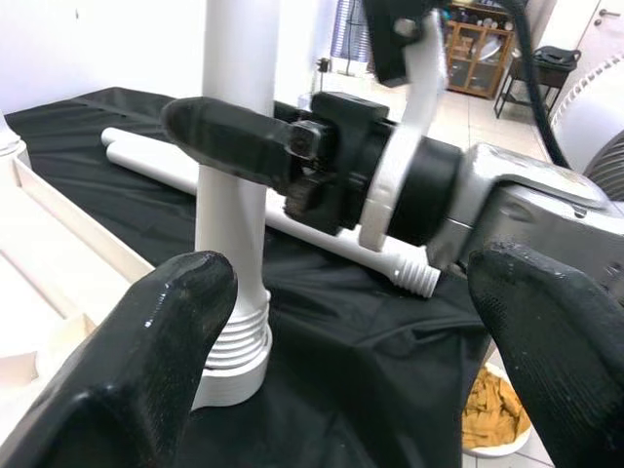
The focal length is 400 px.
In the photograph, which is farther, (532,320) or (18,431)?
(532,320)

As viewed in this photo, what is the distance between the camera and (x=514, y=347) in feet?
0.264

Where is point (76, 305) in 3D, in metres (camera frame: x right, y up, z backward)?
(-0.153, -0.043, -0.249)

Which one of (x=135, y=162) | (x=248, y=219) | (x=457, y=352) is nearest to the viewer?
(x=248, y=219)

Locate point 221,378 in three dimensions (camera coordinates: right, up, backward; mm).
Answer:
(-53, -78, -218)

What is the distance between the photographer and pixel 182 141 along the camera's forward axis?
160 millimetres

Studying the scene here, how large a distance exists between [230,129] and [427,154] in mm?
74

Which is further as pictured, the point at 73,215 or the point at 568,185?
the point at 73,215

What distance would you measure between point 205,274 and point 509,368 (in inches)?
2.65

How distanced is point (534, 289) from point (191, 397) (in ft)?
0.227

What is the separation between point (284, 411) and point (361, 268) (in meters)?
0.152

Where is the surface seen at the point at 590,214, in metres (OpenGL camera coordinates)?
(0.090, 0.008, -0.129)

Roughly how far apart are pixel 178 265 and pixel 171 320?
0.017 meters

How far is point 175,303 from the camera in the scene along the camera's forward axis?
0.230ft

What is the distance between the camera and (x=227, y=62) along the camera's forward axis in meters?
0.150

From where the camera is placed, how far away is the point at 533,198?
131 millimetres

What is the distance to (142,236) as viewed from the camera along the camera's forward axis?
1.120ft

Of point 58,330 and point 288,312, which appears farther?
point 288,312

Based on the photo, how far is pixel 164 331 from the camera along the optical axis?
65 millimetres

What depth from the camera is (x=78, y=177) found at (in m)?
0.406

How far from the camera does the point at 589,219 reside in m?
0.126

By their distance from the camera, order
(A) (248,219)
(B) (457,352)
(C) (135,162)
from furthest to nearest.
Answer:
(C) (135,162), (B) (457,352), (A) (248,219)
